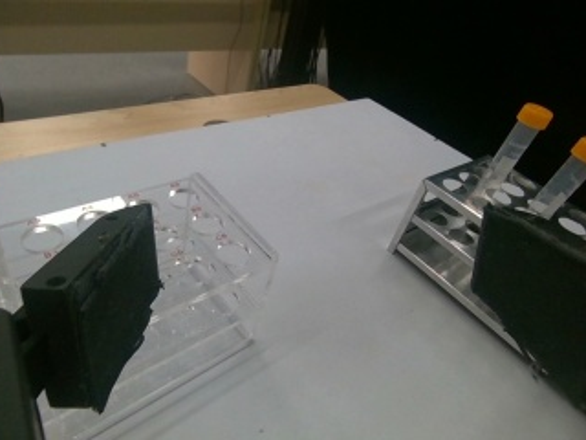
how far away is pixel (43, 352) from the camera in this shot -> About 0.061 meters.
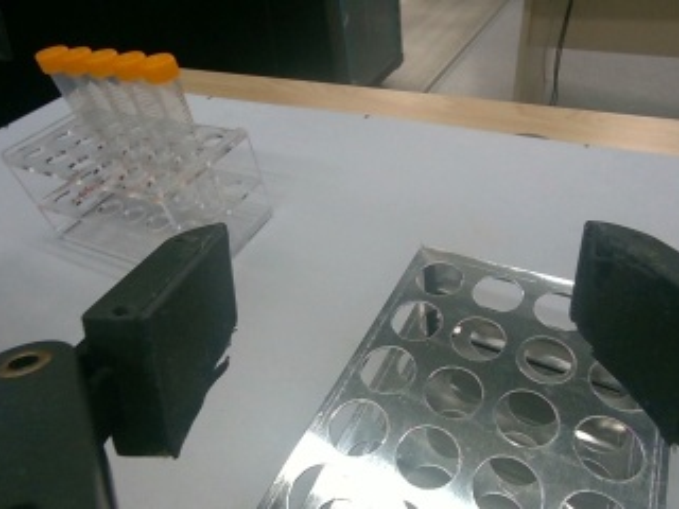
how far away is pixel (656, 26) from the camera in this shot -> About 1.191 meters.
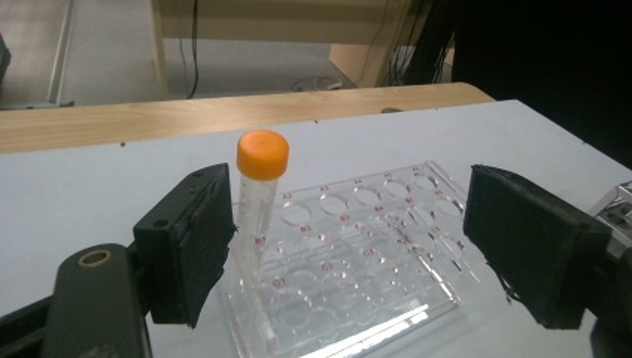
how far away is pixel (212, 48) from the camera in this shot -> About 2.135 meters.
